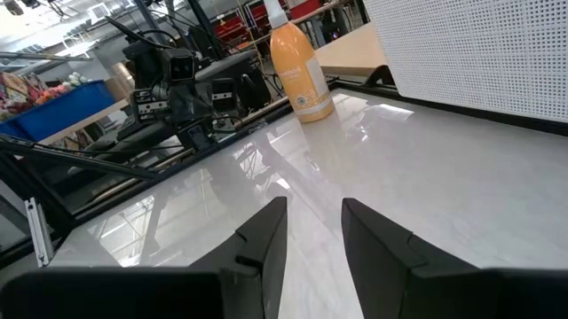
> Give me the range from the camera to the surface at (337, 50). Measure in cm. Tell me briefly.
The surface at (337, 50) lies at roughly 106.2 centimetres from the camera.
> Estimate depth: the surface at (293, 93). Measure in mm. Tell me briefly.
Along the camera's viewing axis, the surface at (293, 93) is 590 millimetres out.
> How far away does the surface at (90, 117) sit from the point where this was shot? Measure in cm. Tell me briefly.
The range from the camera to the surface at (90, 117) is 212.2 centimetres.
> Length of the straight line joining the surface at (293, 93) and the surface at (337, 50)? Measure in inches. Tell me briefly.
The 3D distance between the surface at (293, 93) and the surface at (337, 50) comes to 22.5 inches.
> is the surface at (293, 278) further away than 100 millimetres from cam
Yes.
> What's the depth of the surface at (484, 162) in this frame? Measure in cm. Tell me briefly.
In camera coordinates, the surface at (484, 162) has a depth of 30.6 centimetres.
